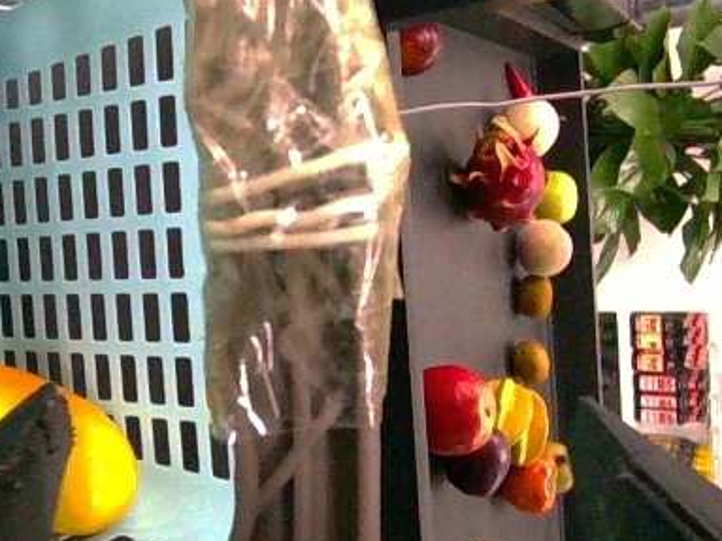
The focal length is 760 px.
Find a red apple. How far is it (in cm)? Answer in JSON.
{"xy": [459, 396], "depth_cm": 81.4}
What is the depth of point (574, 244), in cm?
124.8
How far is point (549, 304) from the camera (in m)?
1.140
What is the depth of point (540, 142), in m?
1.038
